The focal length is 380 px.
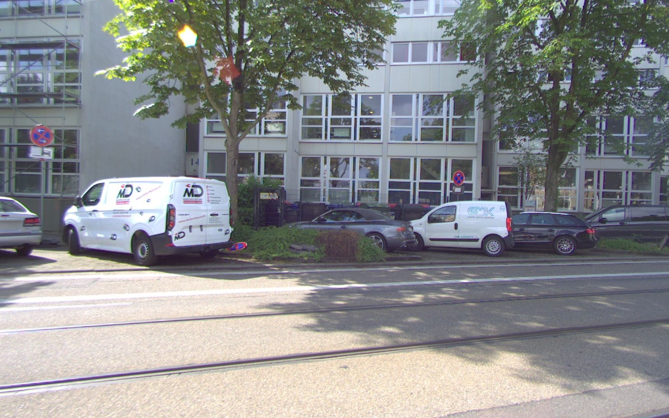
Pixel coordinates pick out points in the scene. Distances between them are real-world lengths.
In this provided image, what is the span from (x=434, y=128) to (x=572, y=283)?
819 inches

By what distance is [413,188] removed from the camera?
22.7m

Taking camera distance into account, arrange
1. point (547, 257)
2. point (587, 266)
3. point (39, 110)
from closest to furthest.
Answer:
point (587, 266)
point (547, 257)
point (39, 110)

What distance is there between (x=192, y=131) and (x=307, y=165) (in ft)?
27.7

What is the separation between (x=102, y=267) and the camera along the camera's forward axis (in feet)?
25.2

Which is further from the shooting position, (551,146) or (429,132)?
(429,132)

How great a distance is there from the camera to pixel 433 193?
22596 millimetres

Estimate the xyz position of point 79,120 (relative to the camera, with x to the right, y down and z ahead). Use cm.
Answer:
(-1078, -361, 1576)

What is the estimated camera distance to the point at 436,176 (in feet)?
81.1

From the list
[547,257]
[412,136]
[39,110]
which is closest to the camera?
[547,257]

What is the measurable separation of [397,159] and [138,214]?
21224 millimetres

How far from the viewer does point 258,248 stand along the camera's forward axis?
9.67 m

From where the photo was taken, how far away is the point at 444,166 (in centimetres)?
2245

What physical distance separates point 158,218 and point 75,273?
174 cm

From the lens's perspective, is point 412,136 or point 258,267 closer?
point 258,267

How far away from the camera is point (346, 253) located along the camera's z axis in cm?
969

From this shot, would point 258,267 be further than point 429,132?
No

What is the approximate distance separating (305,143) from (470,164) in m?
9.97

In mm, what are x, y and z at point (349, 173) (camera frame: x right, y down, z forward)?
(923, -2091, 23143)

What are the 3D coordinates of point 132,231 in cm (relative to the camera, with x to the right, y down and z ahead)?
(-453, 49, 838)

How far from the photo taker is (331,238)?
1044 centimetres

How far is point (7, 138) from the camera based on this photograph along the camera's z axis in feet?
53.7

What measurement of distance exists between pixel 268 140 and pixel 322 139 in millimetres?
3414
